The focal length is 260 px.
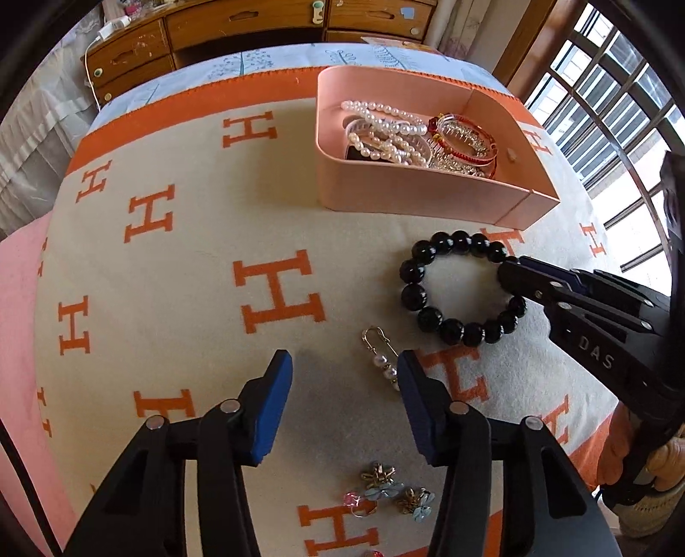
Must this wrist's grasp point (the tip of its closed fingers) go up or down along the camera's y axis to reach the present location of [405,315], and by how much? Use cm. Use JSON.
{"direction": "up", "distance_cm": 2.1}

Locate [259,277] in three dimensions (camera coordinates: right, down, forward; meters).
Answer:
(-0.048, -0.008, 0.149)

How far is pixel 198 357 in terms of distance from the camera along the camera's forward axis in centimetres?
13.2

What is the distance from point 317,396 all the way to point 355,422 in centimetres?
2.5

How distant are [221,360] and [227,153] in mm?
155

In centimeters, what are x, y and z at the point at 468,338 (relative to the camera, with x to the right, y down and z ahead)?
(7.5, 2.8, 14.0)

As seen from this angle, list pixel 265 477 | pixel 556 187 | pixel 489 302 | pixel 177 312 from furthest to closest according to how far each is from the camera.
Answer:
pixel 556 187 → pixel 489 302 → pixel 177 312 → pixel 265 477

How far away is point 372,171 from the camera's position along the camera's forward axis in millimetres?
129

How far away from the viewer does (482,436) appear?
0.061 meters

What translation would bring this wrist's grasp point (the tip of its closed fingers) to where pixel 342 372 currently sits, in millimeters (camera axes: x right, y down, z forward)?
(1, 10, 8)

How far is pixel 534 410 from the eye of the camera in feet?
0.460

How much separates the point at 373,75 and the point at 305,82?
8.7 cm

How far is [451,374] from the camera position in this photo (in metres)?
0.144

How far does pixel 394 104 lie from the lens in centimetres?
20.0

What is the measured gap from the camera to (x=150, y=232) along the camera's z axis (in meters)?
0.150

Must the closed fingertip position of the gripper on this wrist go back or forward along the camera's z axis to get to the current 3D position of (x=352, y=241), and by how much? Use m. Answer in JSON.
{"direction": "forward", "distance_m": 0.031}

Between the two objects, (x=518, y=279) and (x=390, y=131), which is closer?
(x=518, y=279)

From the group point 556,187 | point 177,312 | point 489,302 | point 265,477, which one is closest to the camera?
point 265,477

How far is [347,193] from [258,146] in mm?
95

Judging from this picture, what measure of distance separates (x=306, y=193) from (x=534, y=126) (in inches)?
14.59

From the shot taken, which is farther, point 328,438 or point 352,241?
point 352,241

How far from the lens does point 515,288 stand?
0.146 m

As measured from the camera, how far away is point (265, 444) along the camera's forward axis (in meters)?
0.074

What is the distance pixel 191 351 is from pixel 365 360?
0.101m

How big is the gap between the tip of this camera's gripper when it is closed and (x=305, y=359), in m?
0.021

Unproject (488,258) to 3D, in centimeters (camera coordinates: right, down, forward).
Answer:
(10.4, -2.3, 16.5)

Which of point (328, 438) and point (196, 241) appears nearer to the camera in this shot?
point (328, 438)
